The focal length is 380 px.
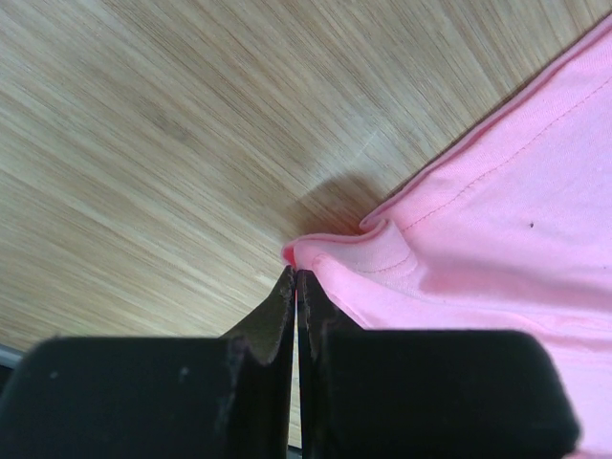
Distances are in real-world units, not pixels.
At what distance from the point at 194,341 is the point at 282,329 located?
55 mm

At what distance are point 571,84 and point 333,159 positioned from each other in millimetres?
89

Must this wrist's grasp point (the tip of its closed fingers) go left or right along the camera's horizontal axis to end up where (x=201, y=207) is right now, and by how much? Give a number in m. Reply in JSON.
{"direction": "left", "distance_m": 0.039}

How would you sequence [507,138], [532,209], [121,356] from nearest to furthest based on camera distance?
[121,356] < [507,138] < [532,209]

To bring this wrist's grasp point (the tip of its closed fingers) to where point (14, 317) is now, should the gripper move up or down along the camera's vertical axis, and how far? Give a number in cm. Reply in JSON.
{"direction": "down", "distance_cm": 2.3}

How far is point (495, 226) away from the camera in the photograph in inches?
6.59

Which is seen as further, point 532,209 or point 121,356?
point 532,209

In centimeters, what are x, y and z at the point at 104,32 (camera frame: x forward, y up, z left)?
(11.1, 6.0, 6.1)

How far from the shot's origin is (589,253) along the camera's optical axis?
0.608 feet

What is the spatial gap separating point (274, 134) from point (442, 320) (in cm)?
13.8

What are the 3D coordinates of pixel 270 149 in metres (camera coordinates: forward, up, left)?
(0.139, 0.030, 0.014)

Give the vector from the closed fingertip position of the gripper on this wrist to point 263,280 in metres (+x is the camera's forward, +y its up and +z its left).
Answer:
(0.028, -0.005, 0.017)

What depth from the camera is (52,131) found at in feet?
0.416

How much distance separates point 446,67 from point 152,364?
13.1cm

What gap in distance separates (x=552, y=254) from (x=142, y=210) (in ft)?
0.625

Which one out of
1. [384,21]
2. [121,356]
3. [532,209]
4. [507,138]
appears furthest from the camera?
[532,209]

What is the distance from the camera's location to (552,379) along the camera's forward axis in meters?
0.033

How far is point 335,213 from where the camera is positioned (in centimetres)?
15.8

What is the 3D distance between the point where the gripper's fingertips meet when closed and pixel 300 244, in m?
0.018

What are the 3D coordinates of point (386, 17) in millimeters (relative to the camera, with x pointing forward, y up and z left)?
(116, 67, -25)

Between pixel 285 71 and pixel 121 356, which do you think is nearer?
pixel 121 356

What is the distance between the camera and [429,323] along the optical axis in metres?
0.205

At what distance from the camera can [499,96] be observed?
135 mm

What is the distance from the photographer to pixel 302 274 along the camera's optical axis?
138 millimetres

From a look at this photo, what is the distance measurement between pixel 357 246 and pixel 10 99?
0.439 feet

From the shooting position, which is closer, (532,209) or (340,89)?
(340,89)

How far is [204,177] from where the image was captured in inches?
5.62
